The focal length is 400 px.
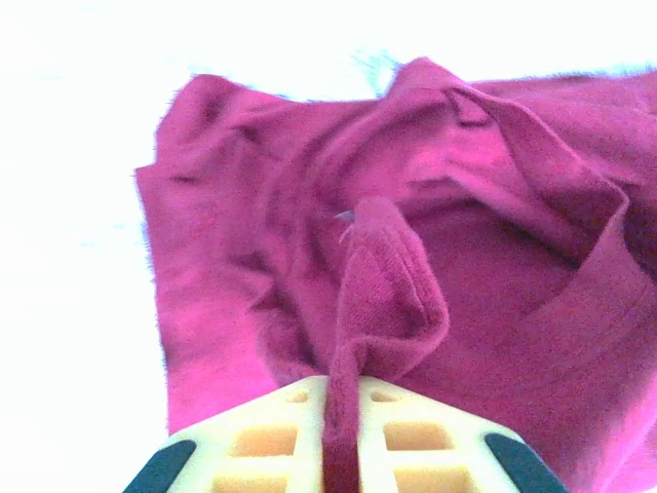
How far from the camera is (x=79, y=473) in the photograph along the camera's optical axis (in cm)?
20.2

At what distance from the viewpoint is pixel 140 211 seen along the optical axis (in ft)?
0.75

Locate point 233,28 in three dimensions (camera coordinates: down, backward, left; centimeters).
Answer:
(-13.9, -25.2, 6.3)

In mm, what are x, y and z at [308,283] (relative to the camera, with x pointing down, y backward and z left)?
(19, -202, 12)

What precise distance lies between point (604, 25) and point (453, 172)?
183 millimetres

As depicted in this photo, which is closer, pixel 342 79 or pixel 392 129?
pixel 392 129

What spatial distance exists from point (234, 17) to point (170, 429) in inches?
9.62

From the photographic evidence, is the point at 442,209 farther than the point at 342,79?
No

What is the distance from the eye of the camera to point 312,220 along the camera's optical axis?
21.2 centimetres

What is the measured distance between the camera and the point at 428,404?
75 millimetres

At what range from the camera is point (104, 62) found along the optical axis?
0.24 meters

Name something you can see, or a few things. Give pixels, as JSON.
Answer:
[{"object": "t-shirt", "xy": [385, 309]}]

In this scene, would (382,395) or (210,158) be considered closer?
(382,395)

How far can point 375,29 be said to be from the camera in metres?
0.26

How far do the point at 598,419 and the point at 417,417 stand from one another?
0.397 feet

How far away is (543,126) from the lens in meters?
0.20

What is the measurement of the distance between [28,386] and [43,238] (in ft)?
0.26

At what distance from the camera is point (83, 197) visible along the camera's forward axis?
227mm
